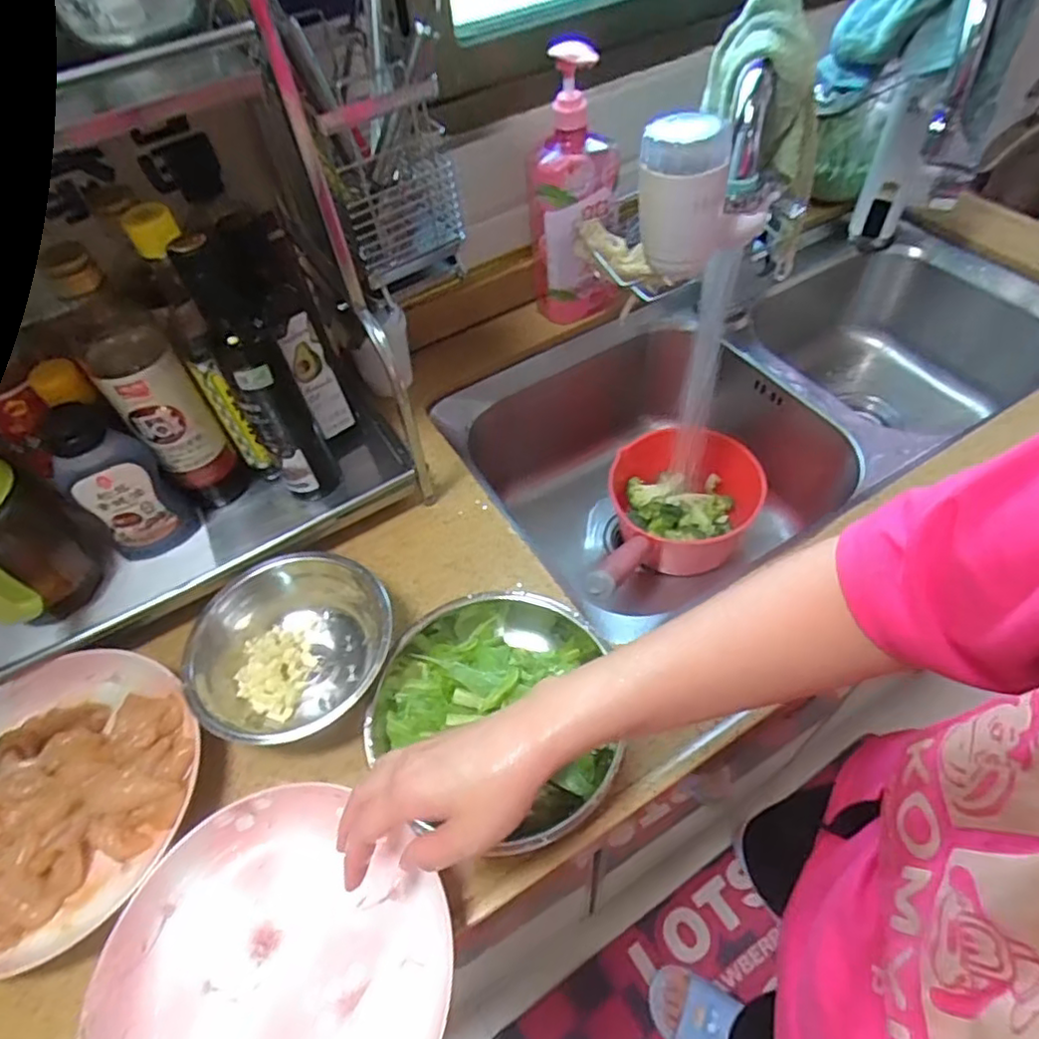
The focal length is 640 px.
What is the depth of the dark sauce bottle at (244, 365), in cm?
50.3
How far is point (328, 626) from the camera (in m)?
0.463
